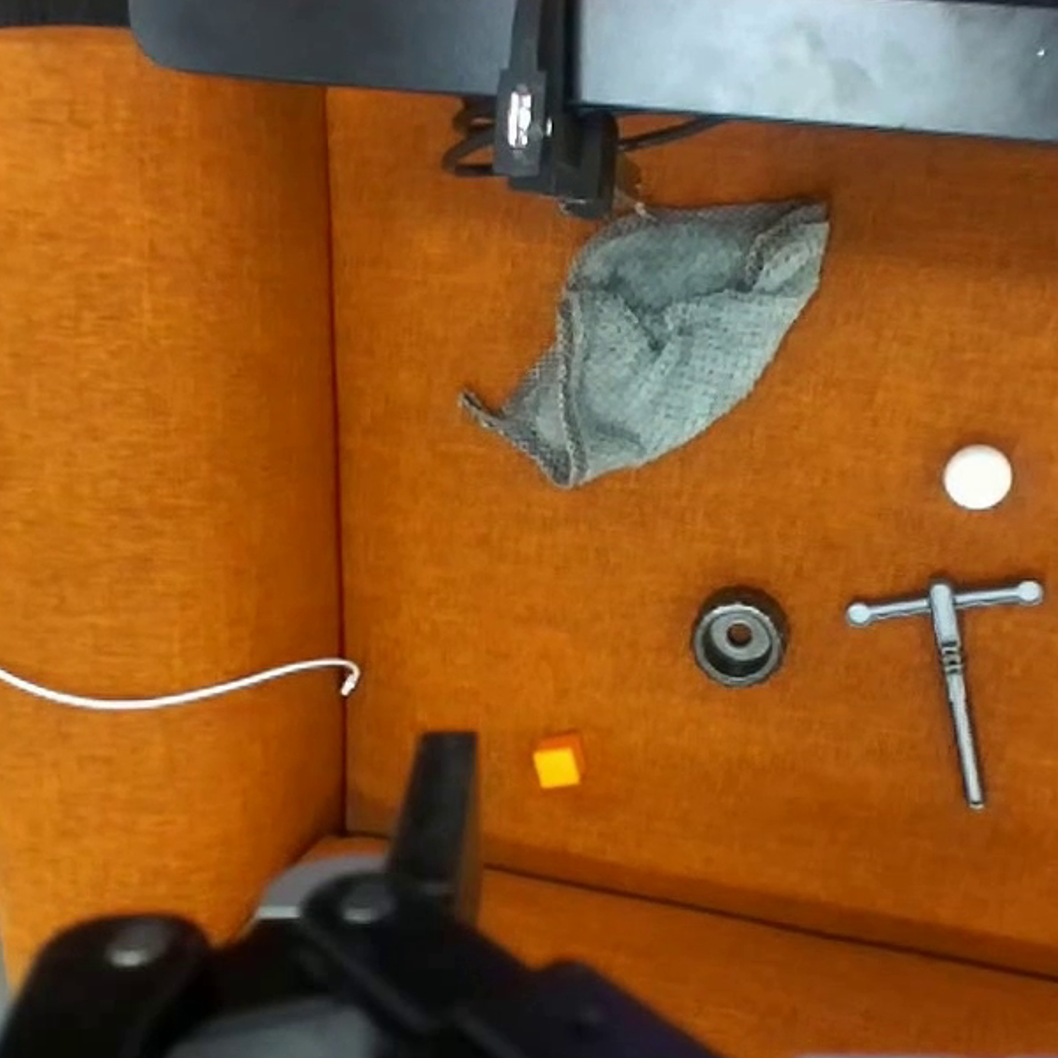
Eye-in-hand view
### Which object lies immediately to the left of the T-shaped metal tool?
The dark, round part with a central hole

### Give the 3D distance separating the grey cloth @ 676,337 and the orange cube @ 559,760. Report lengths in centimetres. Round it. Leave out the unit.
30

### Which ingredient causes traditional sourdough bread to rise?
A fermented starter containing wild yeast

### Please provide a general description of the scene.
Several objects lie spread out on an orange, fabric-covered surface, including a crumpled grey cloth, a T-shaped metal tool, a round white object, a dark ring-shaped part and a small orange cube. A white cable extends in from the left, and a dark panel with a black fixture crosses the top. Part of a black gripper is visible at the lower left.

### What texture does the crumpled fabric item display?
It displays a coarse, mesh-like weave.

